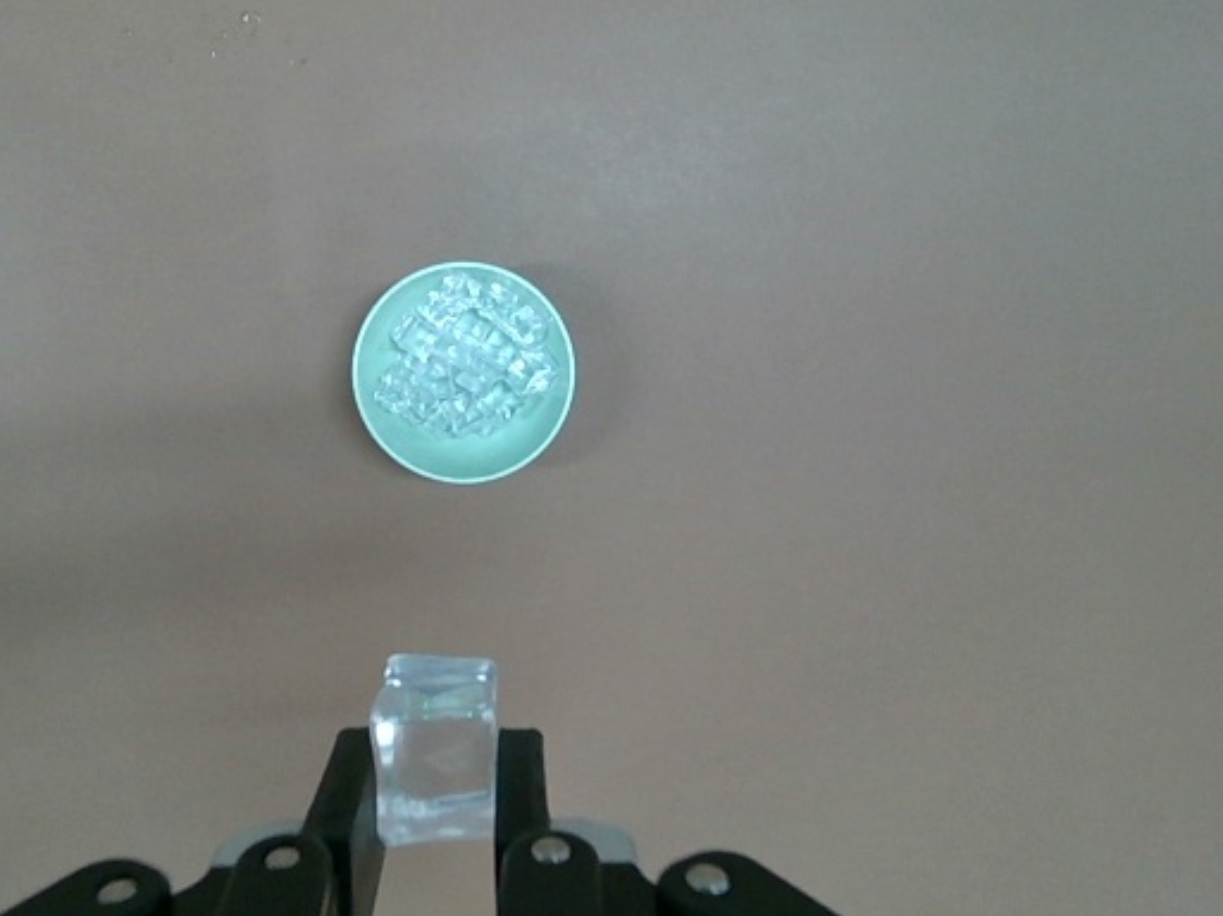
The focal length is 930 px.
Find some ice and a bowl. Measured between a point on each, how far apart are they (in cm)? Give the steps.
Ice: pixel (473, 359), depth ≈ 57.6 cm
Bowl: pixel (370, 375), depth ≈ 56.4 cm
Offset across the image ≈ 6.3 cm
Depth offset = 57.6 − 56.4 = 1.2 cm
Distance = √(offset across the image² + depth offset²) = √(6.3² + 1.2²) = 6.4 cm
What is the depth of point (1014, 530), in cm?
63.4
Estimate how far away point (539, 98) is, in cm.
57.3
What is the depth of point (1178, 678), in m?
0.660
